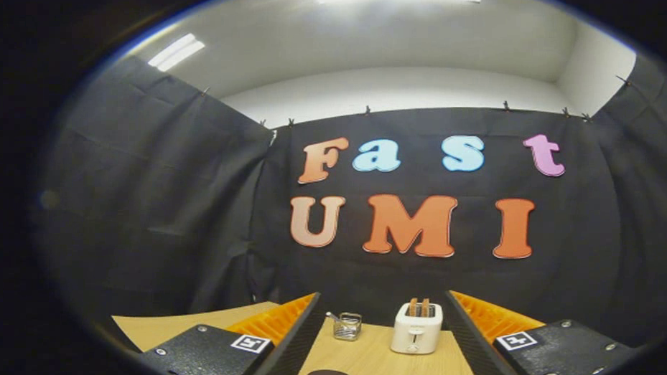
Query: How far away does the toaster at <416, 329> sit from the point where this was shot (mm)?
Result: around 477 millimeters
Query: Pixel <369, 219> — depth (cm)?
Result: around 105.8 centimeters
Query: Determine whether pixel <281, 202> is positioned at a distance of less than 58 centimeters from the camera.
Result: no
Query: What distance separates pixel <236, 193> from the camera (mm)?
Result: around 1468 millimeters
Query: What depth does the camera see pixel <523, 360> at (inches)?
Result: around 1.5 inches
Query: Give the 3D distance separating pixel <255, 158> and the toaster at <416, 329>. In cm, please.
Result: around 152.3 centimeters
